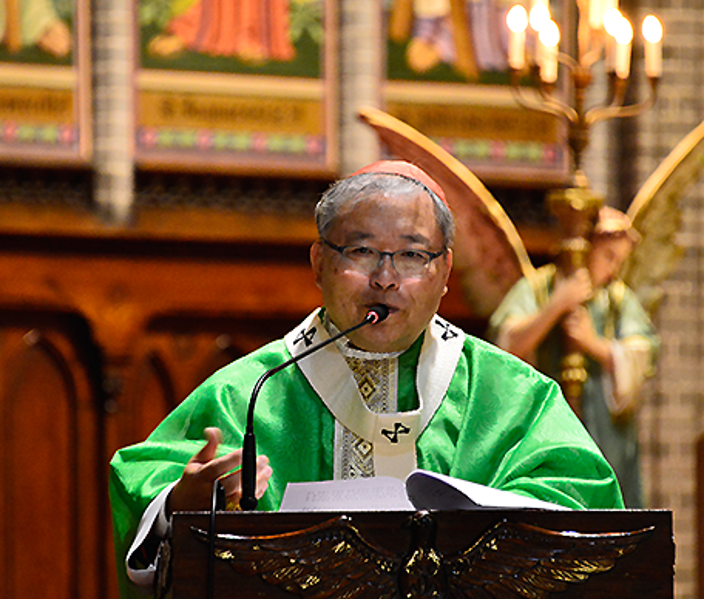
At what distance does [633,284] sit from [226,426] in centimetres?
974

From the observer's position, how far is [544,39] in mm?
12944

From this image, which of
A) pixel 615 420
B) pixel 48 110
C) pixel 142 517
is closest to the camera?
pixel 142 517

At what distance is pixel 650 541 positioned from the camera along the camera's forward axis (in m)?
4.32

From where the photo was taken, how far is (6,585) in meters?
16.7

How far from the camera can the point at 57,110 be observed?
16.7 metres

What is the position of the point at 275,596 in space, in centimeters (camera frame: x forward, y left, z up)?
(432, 10, -38)

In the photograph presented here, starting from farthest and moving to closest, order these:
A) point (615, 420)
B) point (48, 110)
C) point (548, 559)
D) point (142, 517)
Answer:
point (48, 110)
point (615, 420)
point (142, 517)
point (548, 559)

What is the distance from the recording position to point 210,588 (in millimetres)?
4283

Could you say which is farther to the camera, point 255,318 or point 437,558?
point 255,318

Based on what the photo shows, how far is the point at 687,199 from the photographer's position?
58.7 feet

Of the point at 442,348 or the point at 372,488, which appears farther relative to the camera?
the point at 442,348

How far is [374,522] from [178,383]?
13.0 metres

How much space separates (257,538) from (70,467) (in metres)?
12.7

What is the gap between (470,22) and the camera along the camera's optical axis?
58.6 ft

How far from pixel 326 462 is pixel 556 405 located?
1.36 feet

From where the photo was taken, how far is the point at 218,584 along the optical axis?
169 inches

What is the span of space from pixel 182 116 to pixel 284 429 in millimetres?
11540

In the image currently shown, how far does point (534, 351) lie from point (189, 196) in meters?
4.15

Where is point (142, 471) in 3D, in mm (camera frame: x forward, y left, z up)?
(5275, 326, -268)

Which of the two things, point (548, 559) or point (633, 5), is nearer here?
point (548, 559)

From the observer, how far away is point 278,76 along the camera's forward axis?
1736cm

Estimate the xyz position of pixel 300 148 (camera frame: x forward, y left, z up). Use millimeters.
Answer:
(17298, 264, 769)
